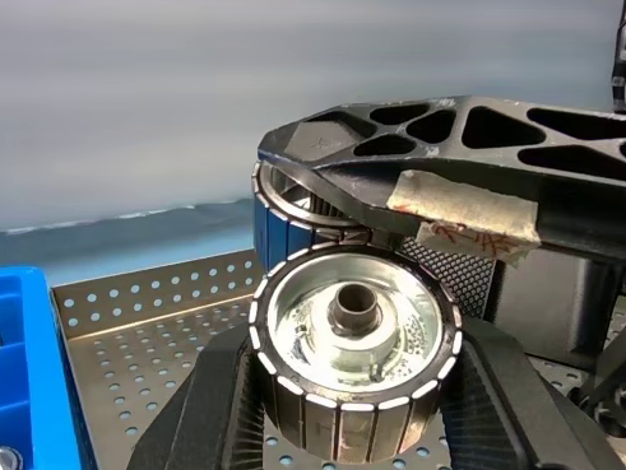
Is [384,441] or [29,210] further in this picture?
[29,210]

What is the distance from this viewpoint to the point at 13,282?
27.9 centimetres

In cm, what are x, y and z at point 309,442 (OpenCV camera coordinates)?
(-0.1, 3.5, 8.2)

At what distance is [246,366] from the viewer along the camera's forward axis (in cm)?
8.1

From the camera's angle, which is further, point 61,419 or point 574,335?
point 61,419

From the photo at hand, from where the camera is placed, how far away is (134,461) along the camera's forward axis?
6.3cm

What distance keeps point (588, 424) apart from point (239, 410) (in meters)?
0.046

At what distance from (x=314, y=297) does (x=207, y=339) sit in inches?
11.18

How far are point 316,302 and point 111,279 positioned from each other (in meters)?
0.307

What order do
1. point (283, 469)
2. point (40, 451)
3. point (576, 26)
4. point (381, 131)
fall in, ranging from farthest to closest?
point (576, 26)
point (283, 469)
point (40, 451)
point (381, 131)

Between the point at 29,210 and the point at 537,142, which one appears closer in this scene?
the point at 537,142

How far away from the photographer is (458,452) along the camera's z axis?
0.083 metres

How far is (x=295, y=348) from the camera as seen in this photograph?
0.277ft

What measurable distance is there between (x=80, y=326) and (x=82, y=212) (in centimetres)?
25.0

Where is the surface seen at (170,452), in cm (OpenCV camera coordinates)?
(-1.8, 2.8, 6.3)

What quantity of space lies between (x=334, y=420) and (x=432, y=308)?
0.026 meters

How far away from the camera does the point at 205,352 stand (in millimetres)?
83

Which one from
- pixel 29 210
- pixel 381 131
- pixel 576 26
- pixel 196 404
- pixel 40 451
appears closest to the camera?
pixel 196 404

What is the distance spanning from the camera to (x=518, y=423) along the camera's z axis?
0.064 meters

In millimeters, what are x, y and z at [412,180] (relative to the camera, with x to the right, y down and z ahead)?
(16, -9, 85)

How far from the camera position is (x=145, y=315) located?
0.380 m

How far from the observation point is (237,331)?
89 mm
